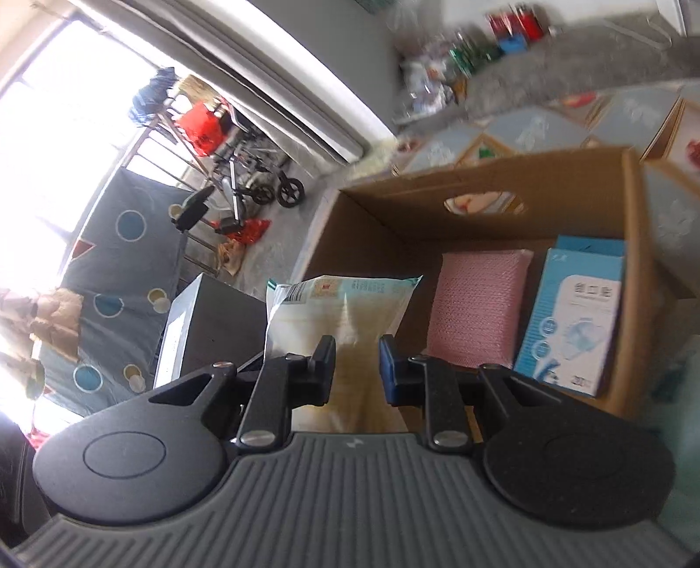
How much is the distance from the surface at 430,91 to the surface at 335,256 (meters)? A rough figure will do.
Around 1.37 m.
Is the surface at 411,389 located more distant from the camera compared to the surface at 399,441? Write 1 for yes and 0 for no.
1
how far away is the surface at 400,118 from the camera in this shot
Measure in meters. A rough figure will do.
Around 1.40 m.
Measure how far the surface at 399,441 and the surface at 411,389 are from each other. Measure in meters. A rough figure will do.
Around 0.03 m.
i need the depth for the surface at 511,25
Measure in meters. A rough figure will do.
Around 1.04 m.
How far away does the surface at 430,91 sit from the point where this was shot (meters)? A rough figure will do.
Around 1.34 m.
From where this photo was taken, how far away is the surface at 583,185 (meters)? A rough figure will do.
Around 0.20 m.
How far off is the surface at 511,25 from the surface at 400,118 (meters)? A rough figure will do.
Around 0.74 m.
